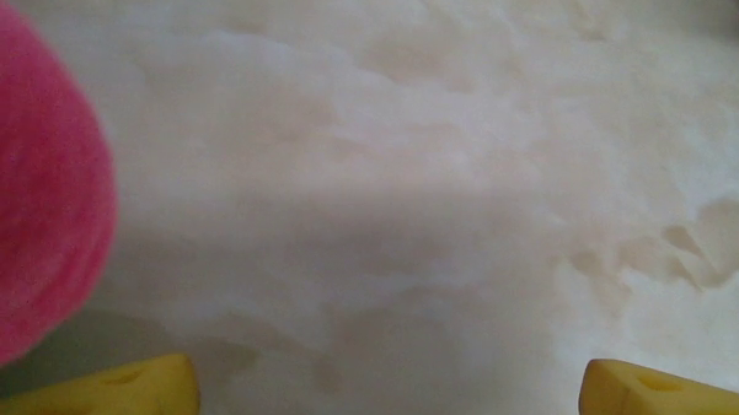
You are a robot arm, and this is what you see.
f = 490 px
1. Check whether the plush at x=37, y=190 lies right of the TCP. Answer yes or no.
No.
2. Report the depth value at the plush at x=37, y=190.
Around 3.6 in.
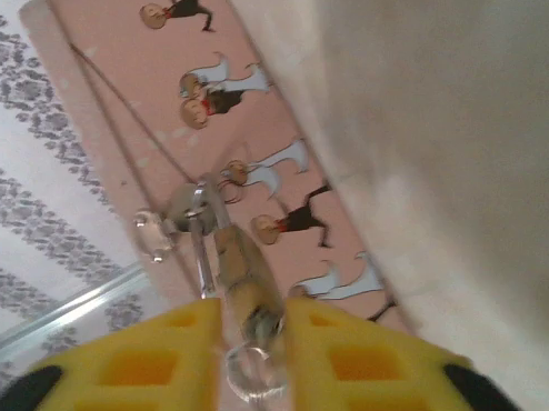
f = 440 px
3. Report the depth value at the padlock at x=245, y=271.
Around 4.5 in.
